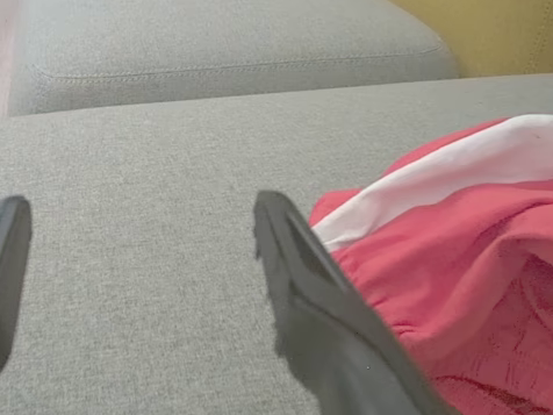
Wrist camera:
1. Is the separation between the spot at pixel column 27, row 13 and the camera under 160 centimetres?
yes
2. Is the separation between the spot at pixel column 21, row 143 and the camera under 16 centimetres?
no
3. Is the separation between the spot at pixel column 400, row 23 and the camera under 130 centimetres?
yes
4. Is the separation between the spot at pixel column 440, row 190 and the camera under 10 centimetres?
no
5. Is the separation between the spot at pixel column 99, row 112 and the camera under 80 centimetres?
yes
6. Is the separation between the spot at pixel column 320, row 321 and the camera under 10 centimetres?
yes
